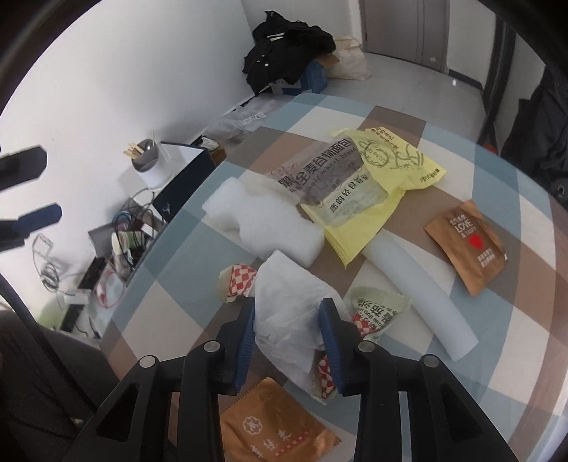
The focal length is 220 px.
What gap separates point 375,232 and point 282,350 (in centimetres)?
8.8

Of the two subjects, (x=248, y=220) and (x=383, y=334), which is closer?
(x=383, y=334)

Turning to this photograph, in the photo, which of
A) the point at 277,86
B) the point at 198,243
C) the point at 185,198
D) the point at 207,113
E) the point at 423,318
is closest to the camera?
the point at 423,318

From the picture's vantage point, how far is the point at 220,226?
16.1cm

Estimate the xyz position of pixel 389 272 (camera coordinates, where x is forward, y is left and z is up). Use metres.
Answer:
(0.120, -0.064, -0.024)

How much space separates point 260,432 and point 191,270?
0.124m

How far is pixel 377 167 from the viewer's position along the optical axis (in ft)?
0.501

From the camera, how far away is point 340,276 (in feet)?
0.434

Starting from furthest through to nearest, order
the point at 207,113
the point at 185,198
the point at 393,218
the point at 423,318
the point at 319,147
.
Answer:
the point at 207,113
the point at 185,198
the point at 319,147
the point at 393,218
the point at 423,318

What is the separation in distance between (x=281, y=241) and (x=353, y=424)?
120mm

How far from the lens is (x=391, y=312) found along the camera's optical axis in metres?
0.106

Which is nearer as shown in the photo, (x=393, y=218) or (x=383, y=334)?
(x=383, y=334)

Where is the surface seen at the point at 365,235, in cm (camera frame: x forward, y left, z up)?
(12.9, -5.0, -0.3)

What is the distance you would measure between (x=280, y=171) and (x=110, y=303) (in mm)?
860

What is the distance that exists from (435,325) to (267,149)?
7.94 inches

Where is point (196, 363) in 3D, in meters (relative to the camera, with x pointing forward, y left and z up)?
(0.062, 0.031, -0.045)

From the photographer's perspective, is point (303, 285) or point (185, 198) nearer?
point (303, 285)

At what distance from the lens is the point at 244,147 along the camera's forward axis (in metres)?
0.217

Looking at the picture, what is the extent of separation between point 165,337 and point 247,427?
86 mm

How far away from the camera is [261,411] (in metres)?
0.097

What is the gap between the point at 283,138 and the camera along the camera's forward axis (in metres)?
0.212

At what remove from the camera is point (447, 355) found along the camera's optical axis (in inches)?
3.55

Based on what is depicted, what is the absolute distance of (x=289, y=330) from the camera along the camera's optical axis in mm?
100
